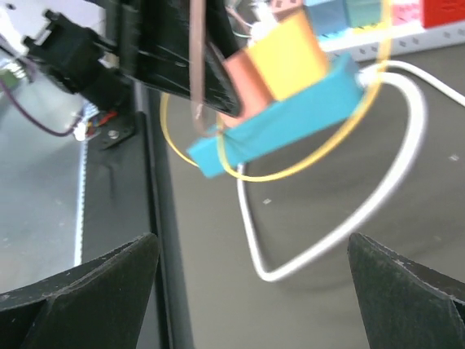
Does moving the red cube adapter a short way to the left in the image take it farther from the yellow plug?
No

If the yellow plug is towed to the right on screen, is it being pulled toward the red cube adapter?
Yes

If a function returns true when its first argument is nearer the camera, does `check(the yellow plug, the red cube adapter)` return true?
Yes

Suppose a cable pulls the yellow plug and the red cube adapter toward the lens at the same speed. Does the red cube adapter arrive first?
No

